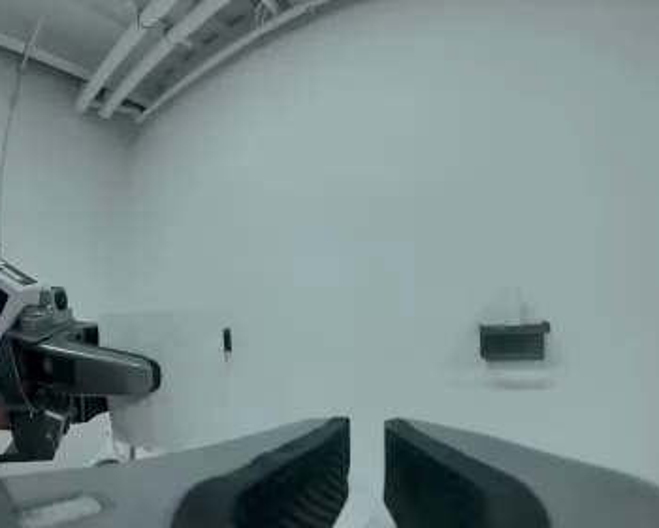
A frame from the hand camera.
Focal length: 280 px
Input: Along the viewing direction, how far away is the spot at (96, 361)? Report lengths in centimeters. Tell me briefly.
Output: 16.3 cm or so.
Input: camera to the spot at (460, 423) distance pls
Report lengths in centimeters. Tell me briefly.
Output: Depth: 71.0 cm.
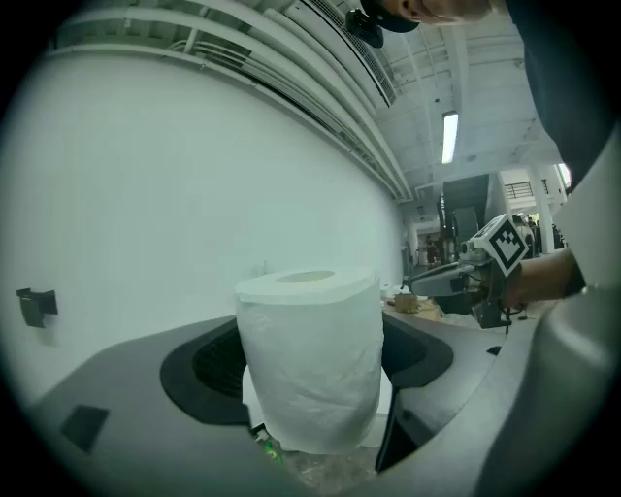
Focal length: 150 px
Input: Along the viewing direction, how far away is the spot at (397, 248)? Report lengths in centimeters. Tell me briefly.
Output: 358.6 cm or so.
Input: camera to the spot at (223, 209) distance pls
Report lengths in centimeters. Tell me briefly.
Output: Depth: 68.6 cm.
